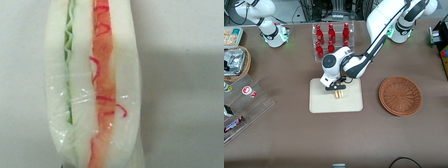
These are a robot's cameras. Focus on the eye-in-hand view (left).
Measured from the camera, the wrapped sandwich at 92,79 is 5.6in away.
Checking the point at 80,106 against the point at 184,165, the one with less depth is the point at 80,106.
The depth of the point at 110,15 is 6.1in.
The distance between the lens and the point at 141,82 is 8.8in.
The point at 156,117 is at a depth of 9.1in.
